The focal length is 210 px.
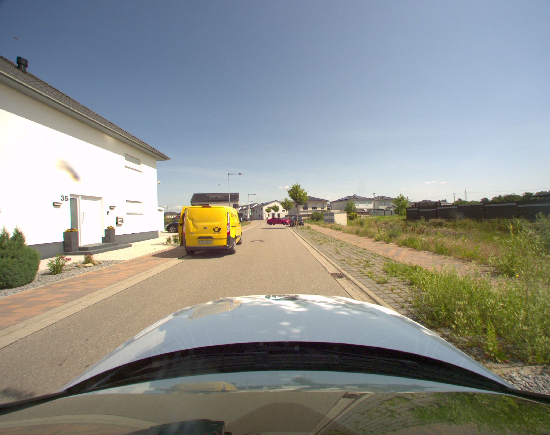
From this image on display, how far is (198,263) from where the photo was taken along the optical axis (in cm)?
689

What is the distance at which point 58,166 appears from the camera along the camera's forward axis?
26.6ft

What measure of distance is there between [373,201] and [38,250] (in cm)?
7579

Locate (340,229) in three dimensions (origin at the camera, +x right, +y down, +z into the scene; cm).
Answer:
(533, 113, 1775)

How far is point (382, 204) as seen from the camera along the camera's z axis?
74619 mm

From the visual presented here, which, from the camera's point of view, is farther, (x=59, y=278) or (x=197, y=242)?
(x=197, y=242)

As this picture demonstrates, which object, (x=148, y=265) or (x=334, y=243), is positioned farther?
(x=334, y=243)

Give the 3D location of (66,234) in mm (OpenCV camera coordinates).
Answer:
(-8428, 704, 8156)

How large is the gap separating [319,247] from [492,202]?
24.3 metres

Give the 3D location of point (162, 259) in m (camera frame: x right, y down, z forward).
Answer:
(-4.32, 1.57, 7.61)

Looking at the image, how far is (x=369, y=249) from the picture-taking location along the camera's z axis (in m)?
8.44

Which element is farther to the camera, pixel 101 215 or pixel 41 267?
pixel 101 215

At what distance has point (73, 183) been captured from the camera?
868 cm

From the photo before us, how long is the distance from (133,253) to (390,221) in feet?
96.1

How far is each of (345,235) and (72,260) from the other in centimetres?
1379

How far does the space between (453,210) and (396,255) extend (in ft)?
83.6

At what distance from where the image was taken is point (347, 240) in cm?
1160

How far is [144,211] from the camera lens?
13.3 meters

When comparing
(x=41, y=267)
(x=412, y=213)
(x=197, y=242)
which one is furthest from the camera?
(x=412, y=213)

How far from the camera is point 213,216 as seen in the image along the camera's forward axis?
7801 mm

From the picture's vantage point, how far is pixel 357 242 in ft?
33.8

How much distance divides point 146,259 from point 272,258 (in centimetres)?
455

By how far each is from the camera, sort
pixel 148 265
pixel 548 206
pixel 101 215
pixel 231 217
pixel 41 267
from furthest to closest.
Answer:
1. pixel 548 206
2. pixel 101 215
3. pixel 231 217
4. pixel 148 265
5. pixel 41 267
